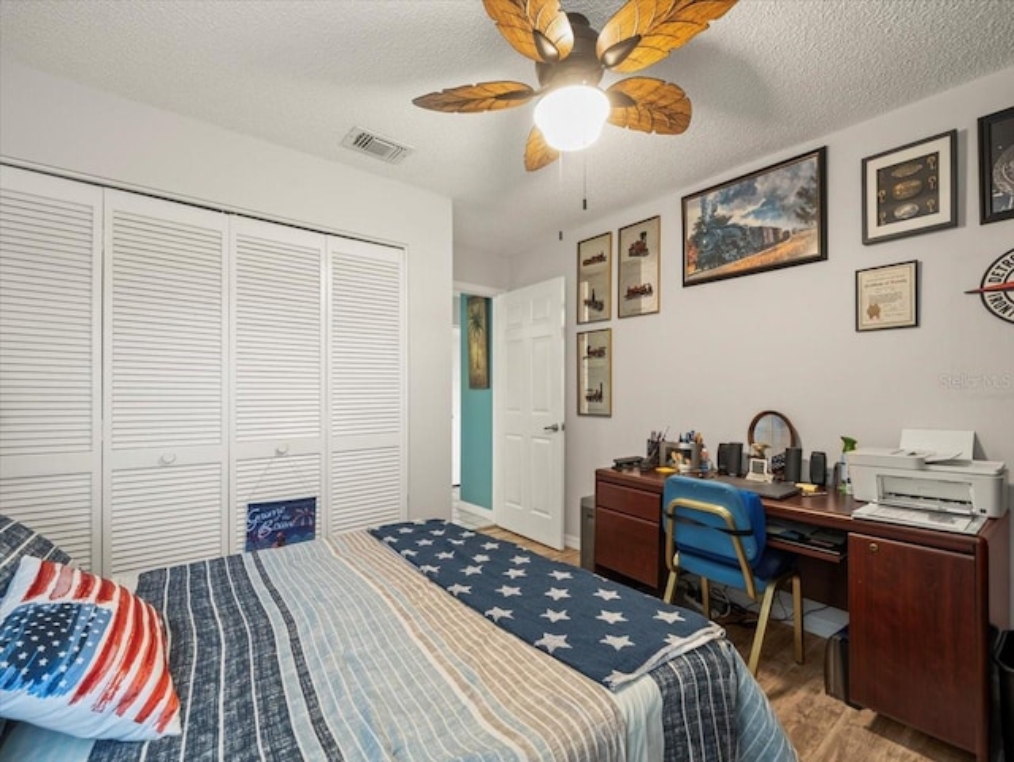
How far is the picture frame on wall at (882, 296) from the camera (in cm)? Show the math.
Edge pixels: (888, 264), (888, 329)
True span ~ 30.6 cm
Span in pixels = 329 - 264 = 65 px
Focal length ~ 460 px
Distance = focal length * true span / span in pixels = 460 * 30.6 / 65 = 216.6 cm
